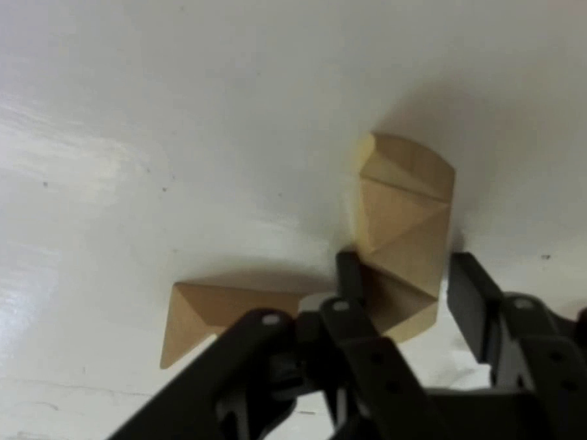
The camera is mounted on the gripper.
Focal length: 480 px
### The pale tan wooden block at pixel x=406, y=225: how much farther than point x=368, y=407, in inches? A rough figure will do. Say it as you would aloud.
two inches

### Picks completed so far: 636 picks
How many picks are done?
636 picks have been completed so far.

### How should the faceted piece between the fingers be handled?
Close the fingers gently and evenly on its opposite sides so it doesn't twist on its angled faces.

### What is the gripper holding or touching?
A tan faceted piece

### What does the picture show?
A black robotic gripper is over a whitish surface with tan, angular, faceted pieces on it.

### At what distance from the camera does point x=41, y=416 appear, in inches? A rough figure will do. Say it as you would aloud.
eight inches

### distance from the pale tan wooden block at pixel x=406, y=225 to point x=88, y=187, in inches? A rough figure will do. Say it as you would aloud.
four inches

